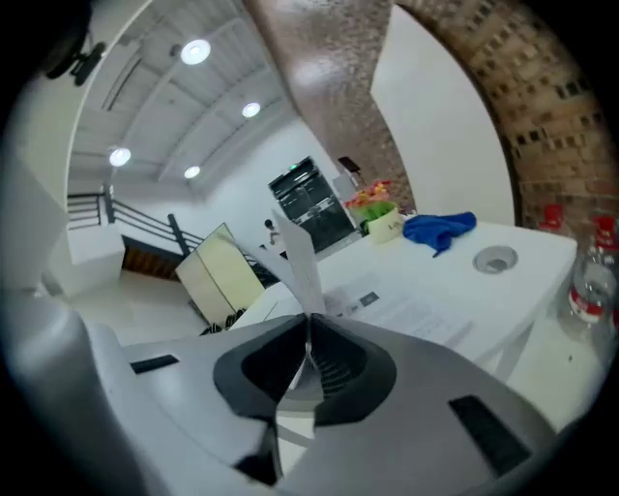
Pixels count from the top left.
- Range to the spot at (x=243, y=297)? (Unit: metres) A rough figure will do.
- Around 2.4 m.
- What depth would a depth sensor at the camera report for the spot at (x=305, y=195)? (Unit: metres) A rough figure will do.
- Maybe 5.2 m.
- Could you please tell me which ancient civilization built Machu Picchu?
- The Inca civilization
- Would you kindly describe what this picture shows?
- A gripper holds a page of a printed booklet on a white table, with a blue cloth, a pot of flowers and some bottles nearby, in a large bright room.
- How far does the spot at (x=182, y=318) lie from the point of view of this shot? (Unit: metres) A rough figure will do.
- The depth is 2.9 m.
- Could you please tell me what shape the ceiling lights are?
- The ceiling lights are round.
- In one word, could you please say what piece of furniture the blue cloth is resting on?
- Table
